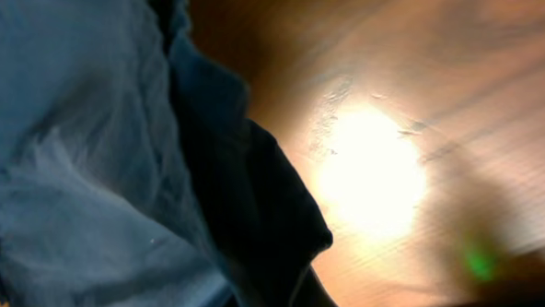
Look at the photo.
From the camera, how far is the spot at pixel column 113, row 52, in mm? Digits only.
188
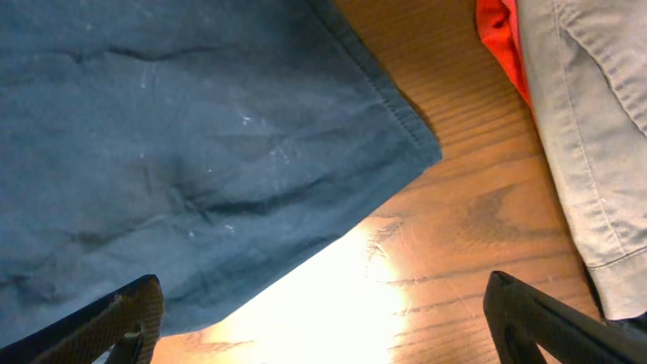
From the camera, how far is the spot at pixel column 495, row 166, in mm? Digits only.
222
